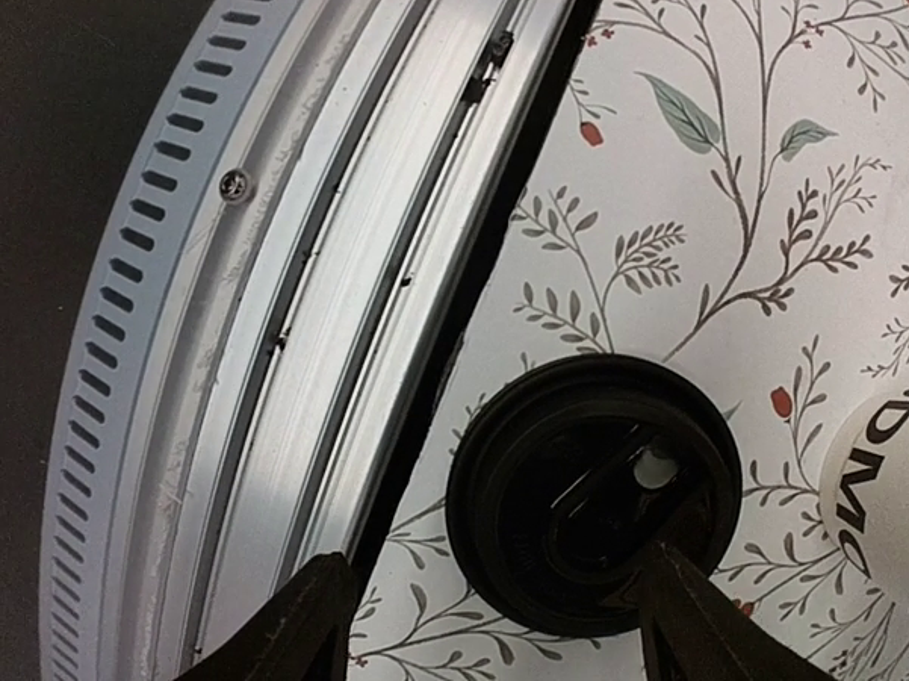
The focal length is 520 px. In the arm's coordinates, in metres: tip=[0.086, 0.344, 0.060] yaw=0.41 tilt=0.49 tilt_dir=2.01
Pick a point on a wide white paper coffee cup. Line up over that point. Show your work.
Wide white paper coffee cup: at (896, 465)
Where the gripper would land: (494, 511)
Gap right in the picture ≈ 0.110 m
Gap up in the picture ≈ 0.009 m
Picture right, in the arm's axes = (cos(yaw), sin(yaw)) = (cos(0.41), sin(0.41)) = (0.917, 0.399)
Picture up, in the arm's axes = (-sin(yaw), cos(yaw)) = (-0.399, 0.917)
Move = gap right * picture right + gap up * picture up = 0.110 * (0.917, 0.399) + 0.009 * (-0.399, 0.917) = (0.097, 0.052) m
Target = tip + move = (0.086, 0.344) + (0.097, 0.052) = (0.183, 0.396) m
Length of the move = sqrt(0.097^2 + 0.052^2) = 0.110 m
Lined up already (within 0.02 m)? 0.110 >= 0.02, so no
